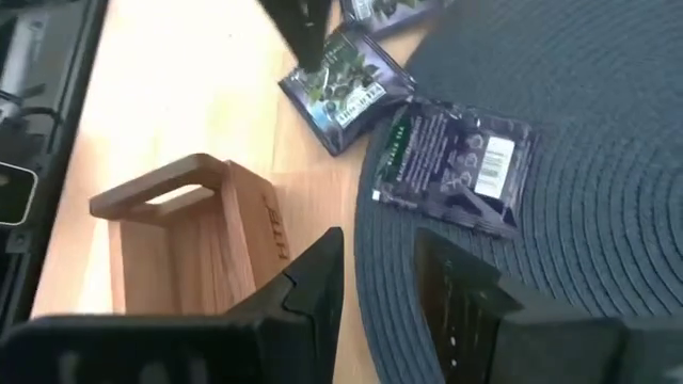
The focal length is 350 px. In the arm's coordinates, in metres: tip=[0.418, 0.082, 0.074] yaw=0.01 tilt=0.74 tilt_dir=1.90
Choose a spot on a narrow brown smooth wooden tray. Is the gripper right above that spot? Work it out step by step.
Narrow brown smooth wooden tray: pixel (183, 240)
Going straight down, the gripper lands at: (404, 276)
Offset right in the image ≈ -0.133 m
Offset up in the image ≈ 0.023 m
Image right, in the arm's axes = (cos(yaw), sin(yaw)) = (cos(0.01), sin(0.01)) = (1.000, 0.010)
Image up, in the arm's axes = (-sin(yaw), cos(yaw)) = (-0.010, 1.000)
Move = offset right · image right + offset up · image up = -0.133 · (1.000, 0.010) + 0.023 · (-0.010, 1.000) = (-0.133, 0.022) m
Target = tip + move = (0.418, 0.082) + (-0.133, 0.022) = (0.285, 0.104) m
Length of the move = √((-0.133)² + 0.022²) = 0.135 m
Lined up (within 0.02 m)? 0.135 ≥ 0.02, so no
